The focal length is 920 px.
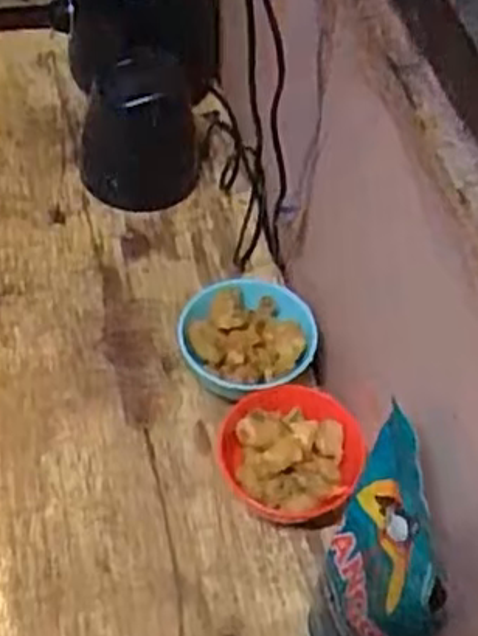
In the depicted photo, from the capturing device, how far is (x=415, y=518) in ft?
1.693

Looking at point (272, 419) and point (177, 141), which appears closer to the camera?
point (272, 419)

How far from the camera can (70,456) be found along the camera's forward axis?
0.729 meters

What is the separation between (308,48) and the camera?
72.0 cm

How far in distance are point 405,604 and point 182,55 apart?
0.635 metres

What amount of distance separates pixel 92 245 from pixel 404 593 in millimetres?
481

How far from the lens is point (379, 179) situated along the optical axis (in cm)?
70.8

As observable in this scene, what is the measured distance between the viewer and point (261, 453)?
0.703 metres

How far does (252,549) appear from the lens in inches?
27.24

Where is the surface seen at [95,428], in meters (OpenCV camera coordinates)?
(-0.118, 0.091, 0.752)

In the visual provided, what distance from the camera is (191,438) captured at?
29.49 inches

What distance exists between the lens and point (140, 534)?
0.692 metres

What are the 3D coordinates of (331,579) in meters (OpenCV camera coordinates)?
(0.061, 0.172, 0.600)

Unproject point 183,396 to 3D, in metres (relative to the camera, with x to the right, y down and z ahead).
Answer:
(-0.047, 0.067, 0.776)

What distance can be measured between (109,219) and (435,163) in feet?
1.496

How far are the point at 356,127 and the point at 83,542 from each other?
37.0cm

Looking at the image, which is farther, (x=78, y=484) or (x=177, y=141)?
(x=177, y=141)

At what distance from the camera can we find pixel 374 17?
1.938ft

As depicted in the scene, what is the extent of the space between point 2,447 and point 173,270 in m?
0.234

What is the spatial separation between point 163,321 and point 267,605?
0.269m
